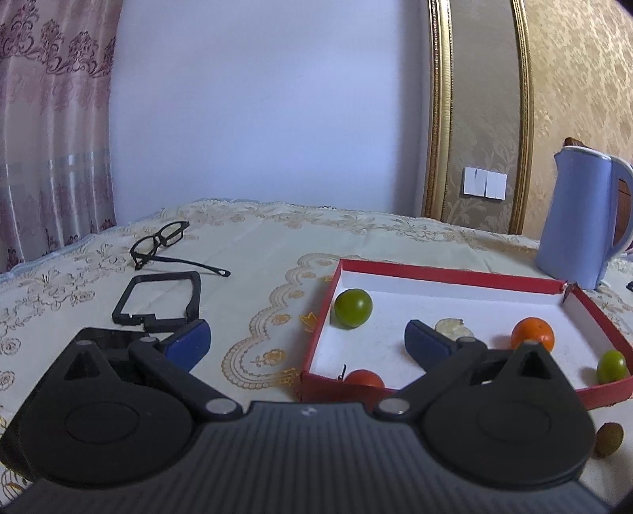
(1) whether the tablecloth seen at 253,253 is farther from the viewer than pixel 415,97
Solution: Nope.
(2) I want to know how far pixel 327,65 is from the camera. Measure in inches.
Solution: It's roughly 33.4 inches from the lens.
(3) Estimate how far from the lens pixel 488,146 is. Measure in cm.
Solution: Somewhere near 80.0 centimetres.
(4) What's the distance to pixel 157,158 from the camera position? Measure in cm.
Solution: 98.9 centimetres or so.
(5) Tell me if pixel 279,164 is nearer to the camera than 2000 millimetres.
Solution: Yep.
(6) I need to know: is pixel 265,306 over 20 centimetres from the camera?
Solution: Yep.
